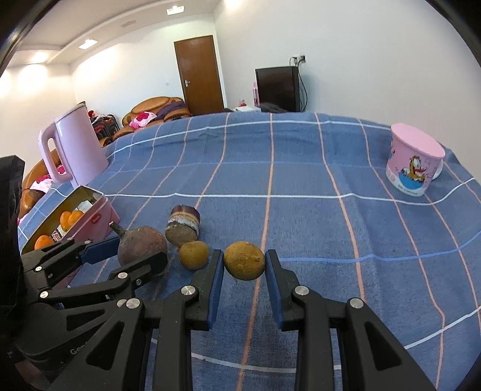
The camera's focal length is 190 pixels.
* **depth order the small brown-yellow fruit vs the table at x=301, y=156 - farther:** table
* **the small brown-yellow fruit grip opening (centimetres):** 2.5
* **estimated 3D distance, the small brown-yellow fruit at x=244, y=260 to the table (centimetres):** 24.1
